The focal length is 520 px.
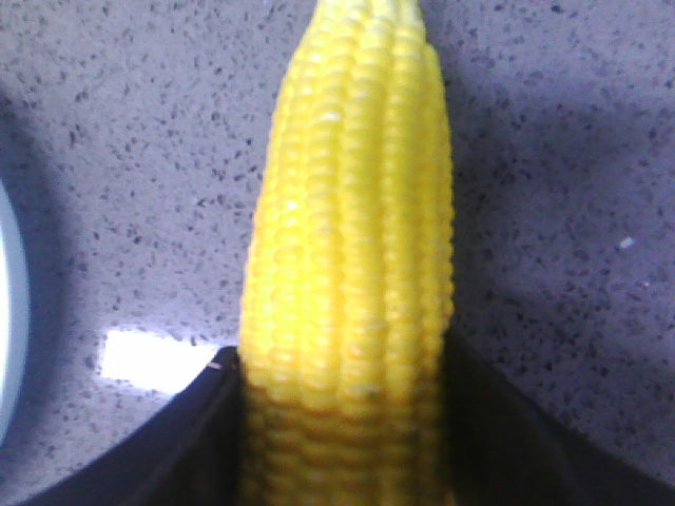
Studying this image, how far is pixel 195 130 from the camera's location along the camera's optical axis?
158 mm

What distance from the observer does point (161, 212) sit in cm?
15.7

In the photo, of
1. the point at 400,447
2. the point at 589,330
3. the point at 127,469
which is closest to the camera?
the point at 127,469

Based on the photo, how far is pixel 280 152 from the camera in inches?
4.71

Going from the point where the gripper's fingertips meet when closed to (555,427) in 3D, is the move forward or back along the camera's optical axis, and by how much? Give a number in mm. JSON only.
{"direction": "back", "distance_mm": 38}

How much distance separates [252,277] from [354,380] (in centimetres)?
3.2

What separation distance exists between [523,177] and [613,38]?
4.7cm

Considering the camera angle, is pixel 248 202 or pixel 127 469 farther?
pixel 248 202

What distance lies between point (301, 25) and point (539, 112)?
0.074 m

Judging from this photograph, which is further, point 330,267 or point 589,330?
point 589,330

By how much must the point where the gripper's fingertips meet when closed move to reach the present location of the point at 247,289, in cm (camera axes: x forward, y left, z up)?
(0.3, 2.3, 2.1)

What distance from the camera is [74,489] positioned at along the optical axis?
66 mm

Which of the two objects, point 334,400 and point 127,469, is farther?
point 334,400

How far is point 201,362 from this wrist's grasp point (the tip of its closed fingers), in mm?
54

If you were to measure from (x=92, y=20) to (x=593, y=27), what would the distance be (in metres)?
0.150

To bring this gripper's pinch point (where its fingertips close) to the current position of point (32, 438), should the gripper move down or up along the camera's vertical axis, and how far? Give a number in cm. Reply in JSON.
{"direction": "down", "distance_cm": 2.7}

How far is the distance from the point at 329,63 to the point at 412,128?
2.4cm

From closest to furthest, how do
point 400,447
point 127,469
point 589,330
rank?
1. point 127,469
2. point 400,447
3. point 589,330

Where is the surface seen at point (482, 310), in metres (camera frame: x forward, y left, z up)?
(0.145, -0.041, -0.019)

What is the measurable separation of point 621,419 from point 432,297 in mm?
70

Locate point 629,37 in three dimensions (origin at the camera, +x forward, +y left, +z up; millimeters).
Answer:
(147, -83, 57)

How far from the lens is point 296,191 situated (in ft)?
0.369

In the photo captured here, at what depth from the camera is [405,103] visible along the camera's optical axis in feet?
0.383

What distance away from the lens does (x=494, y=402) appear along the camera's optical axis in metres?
0.086

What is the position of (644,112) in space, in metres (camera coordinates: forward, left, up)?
(0.145, -0.086, 0.036)

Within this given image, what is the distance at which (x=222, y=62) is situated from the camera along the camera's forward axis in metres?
0.159

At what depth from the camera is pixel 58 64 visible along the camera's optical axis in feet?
0.539
